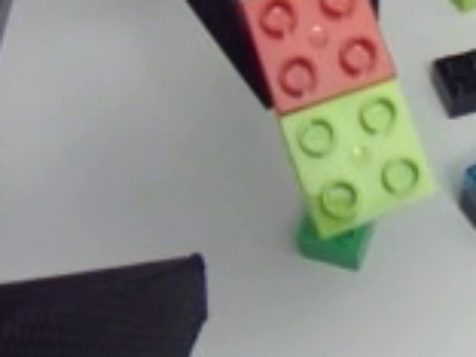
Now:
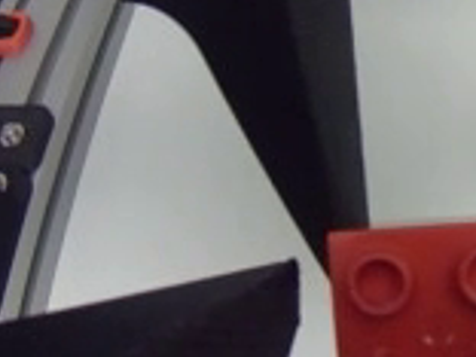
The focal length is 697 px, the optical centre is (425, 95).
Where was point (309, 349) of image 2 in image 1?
hidden
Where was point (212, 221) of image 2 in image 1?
[86, 202]
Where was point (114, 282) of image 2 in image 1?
[11, 267]
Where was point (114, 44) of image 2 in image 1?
out of view
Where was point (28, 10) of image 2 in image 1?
out of view
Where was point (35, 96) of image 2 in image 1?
out of view
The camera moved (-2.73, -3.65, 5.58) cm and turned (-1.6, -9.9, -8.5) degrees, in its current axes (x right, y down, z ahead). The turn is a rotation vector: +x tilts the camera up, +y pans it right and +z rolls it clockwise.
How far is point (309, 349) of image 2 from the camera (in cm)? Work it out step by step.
Match in image 1: hidden, so can't triangulate
Depth by eye ≈ 29.2 cm
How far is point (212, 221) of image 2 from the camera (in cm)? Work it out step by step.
Match in image 1: (86, 202)
Lens distortion: too large to triangulate
Depth by eye ≈ 33.1 cm
